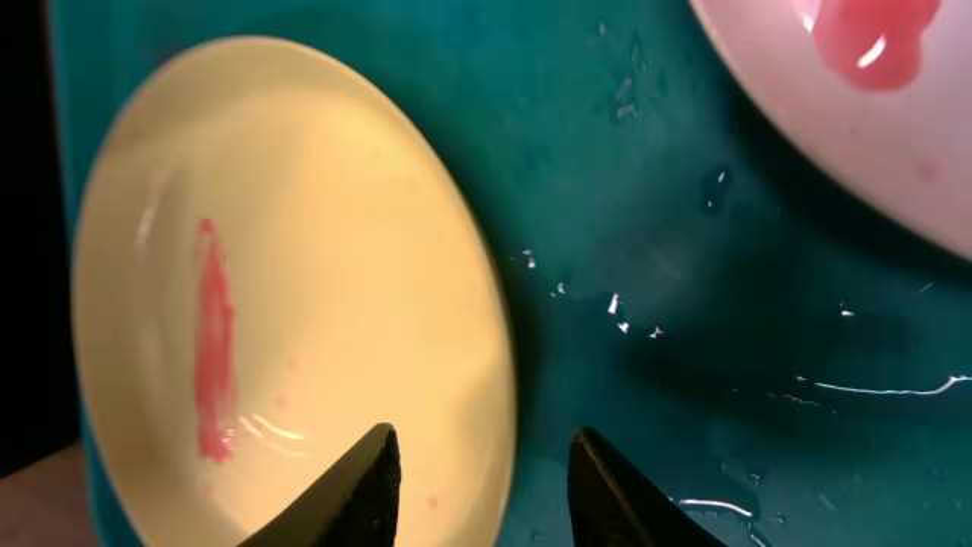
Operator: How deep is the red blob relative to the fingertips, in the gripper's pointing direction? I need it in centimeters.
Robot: 2.3
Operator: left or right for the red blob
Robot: right
